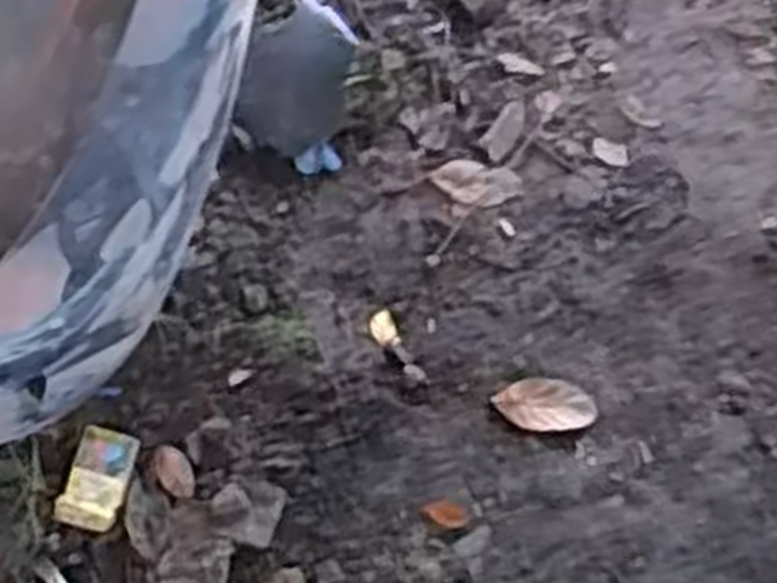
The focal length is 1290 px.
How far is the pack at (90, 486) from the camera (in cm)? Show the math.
Endpoints: (119, 431), (78, 529)
Real span ≈ 11.0 cm
Span in pixels = √((119 − 78)² + (529 − 431)²) = 106 px
Depth = focal length × real span ÷ span in pixels = 1290 × 11.0 ÷ 106 = 133.9 cm
